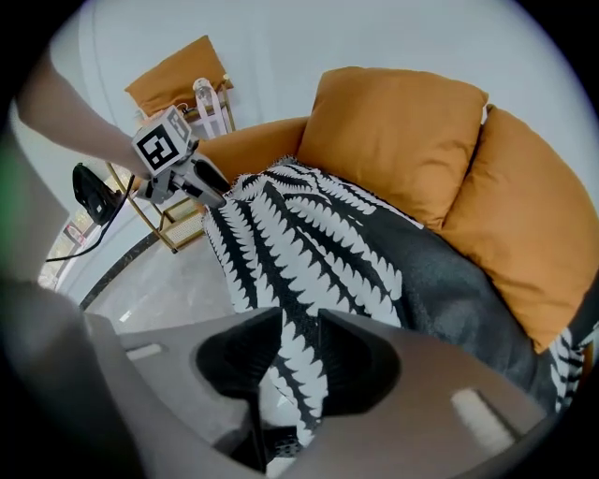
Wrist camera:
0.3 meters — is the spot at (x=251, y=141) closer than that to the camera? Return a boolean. false
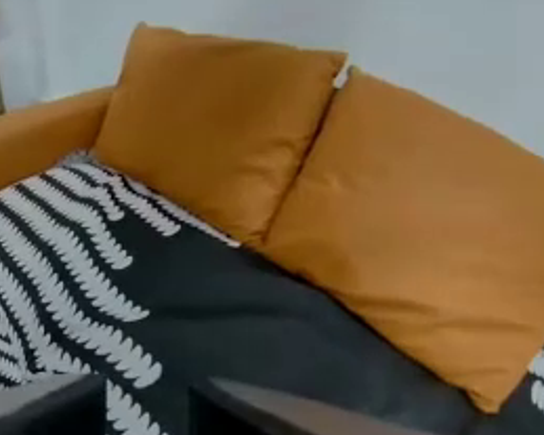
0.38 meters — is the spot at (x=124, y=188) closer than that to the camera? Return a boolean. false
